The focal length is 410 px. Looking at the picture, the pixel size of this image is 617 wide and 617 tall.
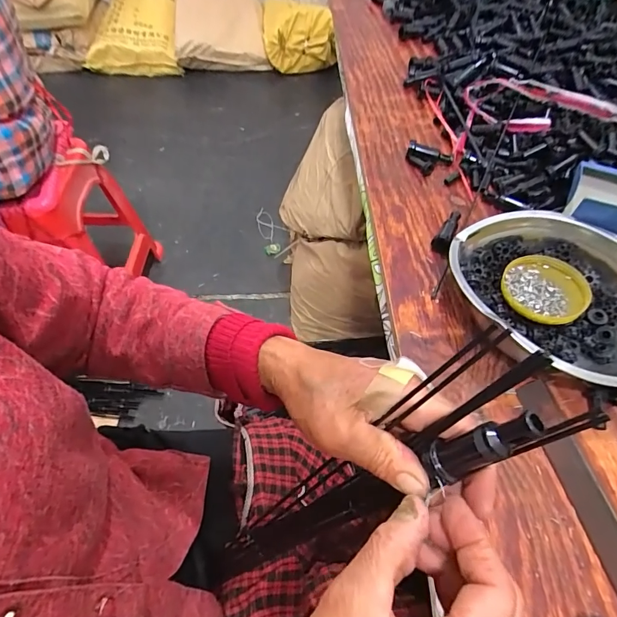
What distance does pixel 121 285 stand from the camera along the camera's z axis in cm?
33.2

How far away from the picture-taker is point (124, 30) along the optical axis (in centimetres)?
230.9

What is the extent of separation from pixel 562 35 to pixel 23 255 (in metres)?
0.934

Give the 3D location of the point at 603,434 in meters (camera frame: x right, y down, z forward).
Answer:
(0.276, 0.117, 0.381)

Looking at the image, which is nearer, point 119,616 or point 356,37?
point 119,616

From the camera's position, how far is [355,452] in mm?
225

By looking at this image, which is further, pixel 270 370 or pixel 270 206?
pixel 270 206

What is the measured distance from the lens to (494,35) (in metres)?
0.761

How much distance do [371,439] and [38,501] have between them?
165 mm

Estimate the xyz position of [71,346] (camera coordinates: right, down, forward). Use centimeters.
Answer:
(-17.5, 2.8, 30.1)

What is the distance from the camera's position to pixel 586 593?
1.020 feet

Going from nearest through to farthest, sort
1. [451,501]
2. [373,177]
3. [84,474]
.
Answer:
1. [451,501]
2. [84,474]
3. [373,177]

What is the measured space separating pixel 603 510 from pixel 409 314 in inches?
9.35

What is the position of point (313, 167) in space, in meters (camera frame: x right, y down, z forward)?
(0.014, -0.378, 1.089)

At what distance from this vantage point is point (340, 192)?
96.6 centimetres

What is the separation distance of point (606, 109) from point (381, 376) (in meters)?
0.632

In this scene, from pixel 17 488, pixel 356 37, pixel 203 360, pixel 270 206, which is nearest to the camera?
pixel 17 488

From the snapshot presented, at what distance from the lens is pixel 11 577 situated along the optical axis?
17.4 cm

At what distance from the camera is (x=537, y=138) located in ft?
1.947

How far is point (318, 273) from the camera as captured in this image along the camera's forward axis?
1.148 meters

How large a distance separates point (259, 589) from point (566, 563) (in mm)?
287

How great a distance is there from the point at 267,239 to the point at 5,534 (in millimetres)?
1468

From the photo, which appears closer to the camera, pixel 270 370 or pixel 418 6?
pixel 270 370
